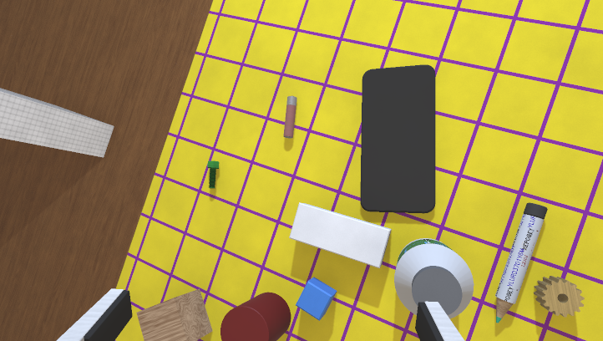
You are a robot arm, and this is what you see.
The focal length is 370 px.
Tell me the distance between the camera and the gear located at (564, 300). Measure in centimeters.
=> 30.3 centimeters.
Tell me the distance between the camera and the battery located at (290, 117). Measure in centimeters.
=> 39.4 centimeters.
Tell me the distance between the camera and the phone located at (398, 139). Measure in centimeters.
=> 36.2 centimeters.
